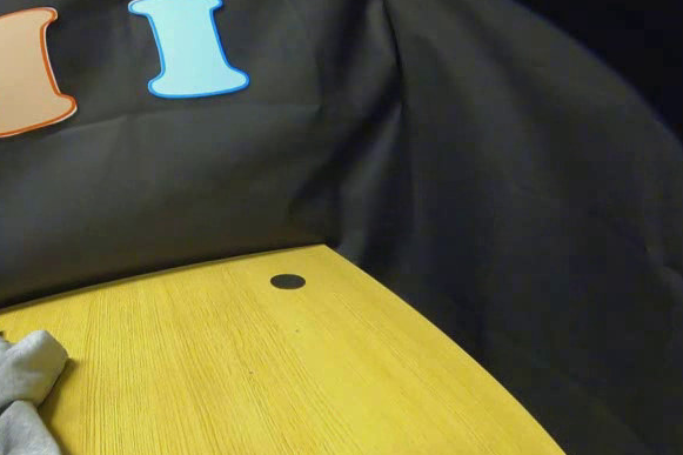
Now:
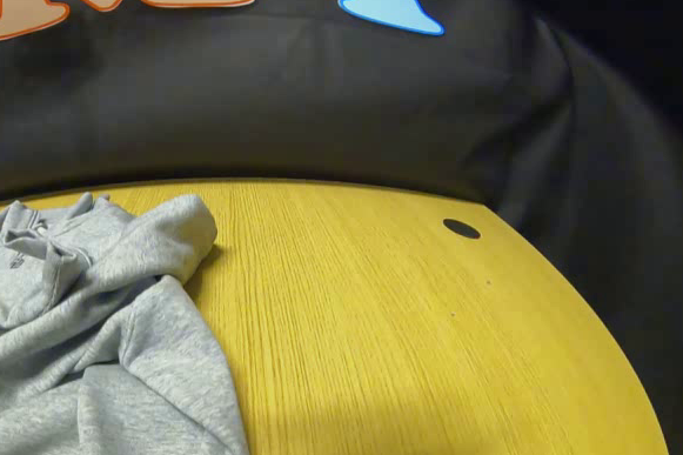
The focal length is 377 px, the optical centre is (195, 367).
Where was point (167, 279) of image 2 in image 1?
[16, 403]
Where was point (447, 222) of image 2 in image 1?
[274, 279]
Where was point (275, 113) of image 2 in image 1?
[111, 224]
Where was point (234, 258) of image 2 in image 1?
[83, 366]
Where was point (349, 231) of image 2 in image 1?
[176, 318]
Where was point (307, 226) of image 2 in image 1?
[142, 322]
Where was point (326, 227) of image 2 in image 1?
[157, 320]
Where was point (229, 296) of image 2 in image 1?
[75, 400]
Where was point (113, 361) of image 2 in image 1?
out of view
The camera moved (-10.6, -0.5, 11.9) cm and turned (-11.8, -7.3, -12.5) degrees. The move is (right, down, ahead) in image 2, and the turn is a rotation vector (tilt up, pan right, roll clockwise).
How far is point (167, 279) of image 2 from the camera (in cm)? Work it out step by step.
Match in image 1: (16, 403)
Lens distortion: too large to triangulate
Depth ~ 22.7 cm
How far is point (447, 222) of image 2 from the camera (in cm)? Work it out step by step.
Match in image 1: (274, 279)
Lens distortion: too large to triangulate
Depth ~ 39.9 cm
